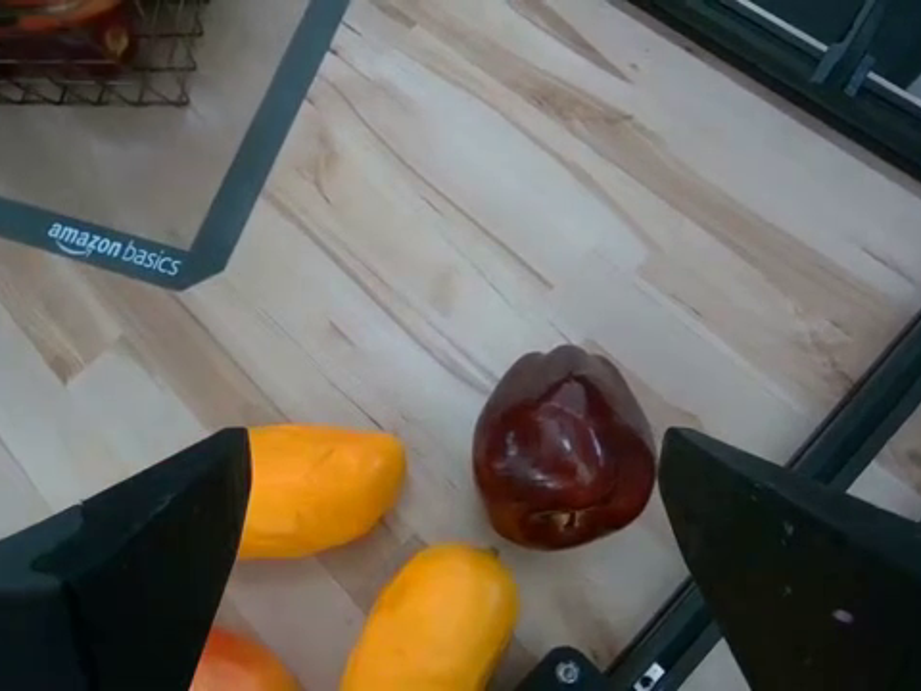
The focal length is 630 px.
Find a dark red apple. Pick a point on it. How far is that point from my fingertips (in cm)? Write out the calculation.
Where the fingertips would meet: pixel (455, 456), depth ≈ 10.9 cm
Dark red apple: pixel (566, 469), depth ≈ 23.4 cm
Ahead = object depth - fingertip depth = 23.4 - 10.9 = 12.5 cm
Right of the fingertips ≈ 5.4 cm
Down from the fingertips ≈ 2.6 cm
Total distance = sqrt(ahead^2 + right^2 + down^2) = sqrt(12.5^2 + 5.4^2 + 2.6^2) = 13.9 cm
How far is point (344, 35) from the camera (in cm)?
40.3
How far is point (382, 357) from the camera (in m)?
0.33
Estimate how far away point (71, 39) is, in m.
0.37
